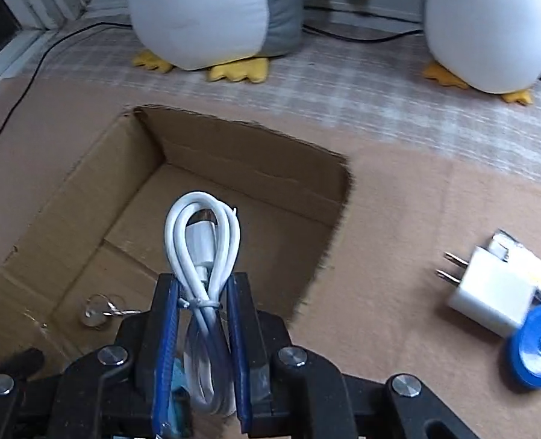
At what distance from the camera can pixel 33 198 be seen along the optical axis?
0.980 feet

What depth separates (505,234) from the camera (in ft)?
0.68

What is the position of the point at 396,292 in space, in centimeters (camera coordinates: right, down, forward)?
(7.7, 4.5, 21.5)

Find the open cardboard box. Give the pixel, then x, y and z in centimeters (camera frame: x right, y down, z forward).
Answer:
(249, 148), at (-1.3, -4.3, 22.3)

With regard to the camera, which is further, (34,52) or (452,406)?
(34,52)

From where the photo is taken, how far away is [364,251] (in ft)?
0.76

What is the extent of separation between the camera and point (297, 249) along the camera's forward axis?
230 mm

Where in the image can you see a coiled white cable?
(203, 247)

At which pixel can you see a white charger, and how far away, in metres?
[490, 289], 0.183 metres

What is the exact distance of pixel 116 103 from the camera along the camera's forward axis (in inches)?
13.62

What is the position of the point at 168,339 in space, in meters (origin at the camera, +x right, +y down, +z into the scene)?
(-0.024, 0.030, 0.085)

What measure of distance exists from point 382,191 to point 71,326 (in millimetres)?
236

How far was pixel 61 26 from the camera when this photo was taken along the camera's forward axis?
485 mm

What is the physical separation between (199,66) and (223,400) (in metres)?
0.31

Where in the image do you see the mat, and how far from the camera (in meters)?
[411,205], 0.241 meters

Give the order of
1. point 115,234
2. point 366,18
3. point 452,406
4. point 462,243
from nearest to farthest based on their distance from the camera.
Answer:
1. point 452,406
2. point 462,243
3. point 115,234
4. point 366,18

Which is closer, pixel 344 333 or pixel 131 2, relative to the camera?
pixel 344 333

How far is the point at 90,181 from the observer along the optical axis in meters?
0.23

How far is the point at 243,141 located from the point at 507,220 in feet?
0.62

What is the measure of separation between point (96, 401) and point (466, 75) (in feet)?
1.06

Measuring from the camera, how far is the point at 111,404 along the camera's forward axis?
64mm
